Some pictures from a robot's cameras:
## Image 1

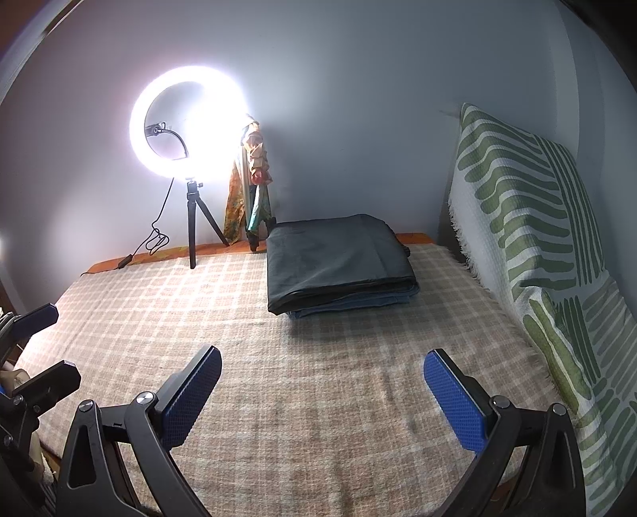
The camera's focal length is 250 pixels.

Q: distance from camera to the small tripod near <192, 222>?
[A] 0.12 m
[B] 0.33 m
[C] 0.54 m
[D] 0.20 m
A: C
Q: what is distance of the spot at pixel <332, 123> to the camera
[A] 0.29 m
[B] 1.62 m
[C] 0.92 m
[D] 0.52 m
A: D
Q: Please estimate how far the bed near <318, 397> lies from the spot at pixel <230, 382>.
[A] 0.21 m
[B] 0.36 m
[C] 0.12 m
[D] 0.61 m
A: C
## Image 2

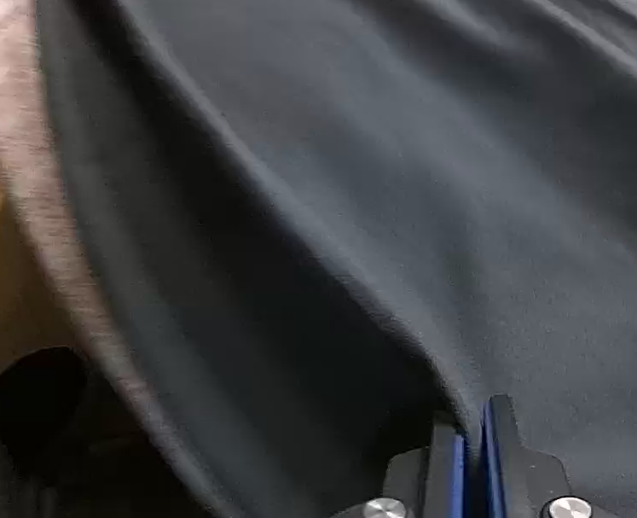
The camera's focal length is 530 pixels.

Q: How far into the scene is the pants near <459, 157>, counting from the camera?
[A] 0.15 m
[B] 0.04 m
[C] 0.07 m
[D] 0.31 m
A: A
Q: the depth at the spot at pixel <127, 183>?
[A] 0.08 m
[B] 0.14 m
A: B
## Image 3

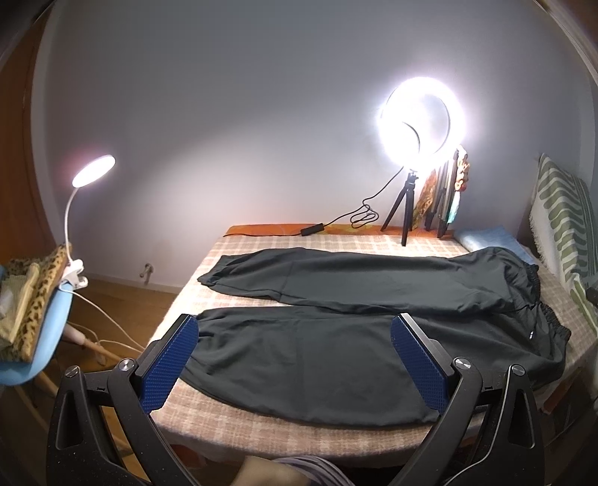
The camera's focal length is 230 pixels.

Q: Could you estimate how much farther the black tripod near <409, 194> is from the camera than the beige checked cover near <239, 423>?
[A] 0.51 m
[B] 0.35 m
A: B
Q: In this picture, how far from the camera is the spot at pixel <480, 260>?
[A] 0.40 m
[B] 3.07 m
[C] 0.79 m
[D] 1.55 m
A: A
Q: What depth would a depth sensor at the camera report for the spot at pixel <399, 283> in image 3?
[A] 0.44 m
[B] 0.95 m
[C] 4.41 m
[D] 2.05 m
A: A
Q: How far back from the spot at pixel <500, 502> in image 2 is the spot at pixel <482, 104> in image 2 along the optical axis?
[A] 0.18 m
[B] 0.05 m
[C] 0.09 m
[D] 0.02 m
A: C
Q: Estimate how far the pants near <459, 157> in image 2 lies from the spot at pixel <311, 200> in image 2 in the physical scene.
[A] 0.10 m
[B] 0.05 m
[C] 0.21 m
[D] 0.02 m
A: B
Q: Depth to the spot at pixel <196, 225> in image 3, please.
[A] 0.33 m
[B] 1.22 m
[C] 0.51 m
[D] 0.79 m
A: D
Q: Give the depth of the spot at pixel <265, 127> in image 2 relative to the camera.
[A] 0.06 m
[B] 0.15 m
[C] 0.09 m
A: B
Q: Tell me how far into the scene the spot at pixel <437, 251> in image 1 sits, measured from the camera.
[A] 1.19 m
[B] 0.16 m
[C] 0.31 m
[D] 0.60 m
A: D
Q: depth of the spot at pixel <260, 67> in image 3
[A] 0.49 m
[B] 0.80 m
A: A
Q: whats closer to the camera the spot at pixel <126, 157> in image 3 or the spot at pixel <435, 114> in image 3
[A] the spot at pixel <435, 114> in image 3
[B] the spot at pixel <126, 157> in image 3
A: A
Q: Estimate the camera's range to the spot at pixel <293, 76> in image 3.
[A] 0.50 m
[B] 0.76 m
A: A
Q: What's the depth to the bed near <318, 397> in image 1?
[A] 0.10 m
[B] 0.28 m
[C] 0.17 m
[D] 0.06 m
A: B
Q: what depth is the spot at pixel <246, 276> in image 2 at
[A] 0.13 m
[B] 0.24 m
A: A
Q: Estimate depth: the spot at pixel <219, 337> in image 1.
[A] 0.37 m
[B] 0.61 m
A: A
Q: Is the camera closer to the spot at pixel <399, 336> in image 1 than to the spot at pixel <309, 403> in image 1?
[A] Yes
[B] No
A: B
